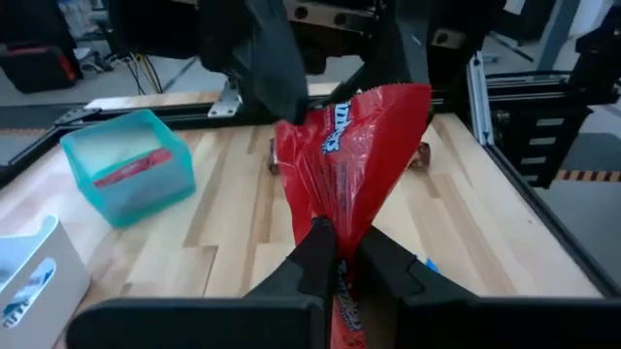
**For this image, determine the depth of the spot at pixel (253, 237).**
The spot at pixel (253, 237) sits about 0.358 m away.

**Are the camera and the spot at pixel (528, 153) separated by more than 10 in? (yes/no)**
Yes

